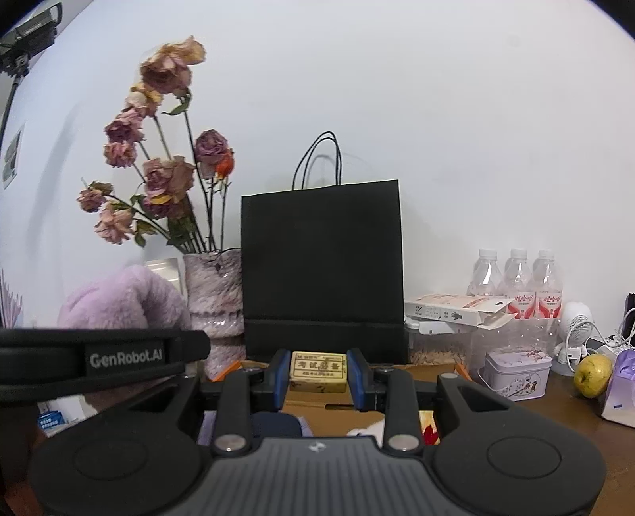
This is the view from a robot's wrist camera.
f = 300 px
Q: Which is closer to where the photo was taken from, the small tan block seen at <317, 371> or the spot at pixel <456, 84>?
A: the small tan block seen at <317, 371>
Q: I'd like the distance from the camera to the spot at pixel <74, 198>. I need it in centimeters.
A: 70.4 cm
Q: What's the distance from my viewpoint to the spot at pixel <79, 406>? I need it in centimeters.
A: 88.3 cm
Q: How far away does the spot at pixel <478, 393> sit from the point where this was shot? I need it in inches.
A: 3.0 in
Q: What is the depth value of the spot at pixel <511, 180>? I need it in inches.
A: 16.8 in
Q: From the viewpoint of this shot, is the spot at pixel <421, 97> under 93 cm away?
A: yes
